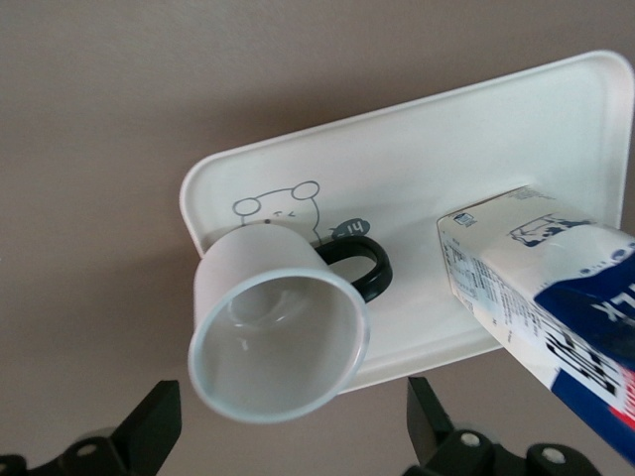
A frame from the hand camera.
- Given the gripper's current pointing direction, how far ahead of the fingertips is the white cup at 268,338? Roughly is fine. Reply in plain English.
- The remaining forward travel before the fingers are even with the white cup at 268,338 is 108 mm.
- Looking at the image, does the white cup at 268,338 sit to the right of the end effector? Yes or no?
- no
